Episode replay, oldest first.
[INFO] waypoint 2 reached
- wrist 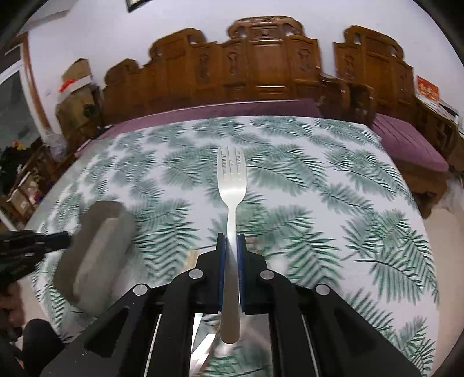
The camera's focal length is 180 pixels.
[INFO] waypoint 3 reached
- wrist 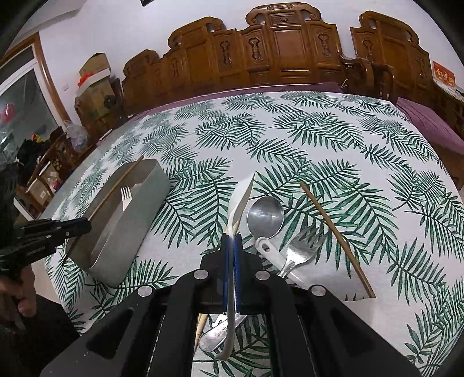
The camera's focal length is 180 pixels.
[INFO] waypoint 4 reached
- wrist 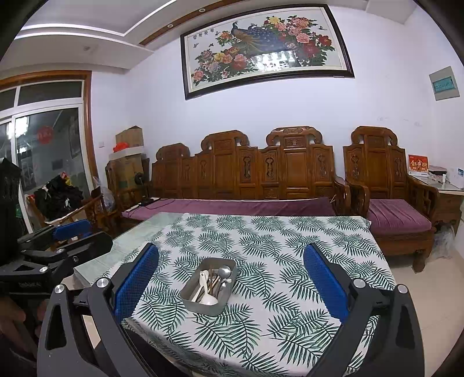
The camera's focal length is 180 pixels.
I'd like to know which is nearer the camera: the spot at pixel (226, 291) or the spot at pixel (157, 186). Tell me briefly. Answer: Going with the spot at pixel (226, 291).
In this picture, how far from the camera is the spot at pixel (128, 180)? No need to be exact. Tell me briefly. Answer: 77 inches or so.
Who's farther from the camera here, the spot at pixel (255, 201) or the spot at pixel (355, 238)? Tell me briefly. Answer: It's the spot at pixel (255, 201).
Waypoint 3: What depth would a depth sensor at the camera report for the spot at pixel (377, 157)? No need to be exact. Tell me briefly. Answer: The depth is 9 inches.
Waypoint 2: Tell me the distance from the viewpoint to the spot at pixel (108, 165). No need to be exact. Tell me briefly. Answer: I'd say 21 inches.
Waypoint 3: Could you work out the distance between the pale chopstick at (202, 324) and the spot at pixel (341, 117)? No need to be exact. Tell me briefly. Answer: Somewhere around 19 inches.
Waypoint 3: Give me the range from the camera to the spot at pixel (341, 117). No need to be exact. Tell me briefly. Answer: Close to 13 inches.
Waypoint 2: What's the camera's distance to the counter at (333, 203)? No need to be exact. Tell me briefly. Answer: That's 11 inches.
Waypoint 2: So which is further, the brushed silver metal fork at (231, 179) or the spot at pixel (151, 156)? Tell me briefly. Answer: Probably the spot at pixel (151, 156).
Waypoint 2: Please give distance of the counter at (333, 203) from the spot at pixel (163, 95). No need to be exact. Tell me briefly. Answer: Looks like 59 inches.
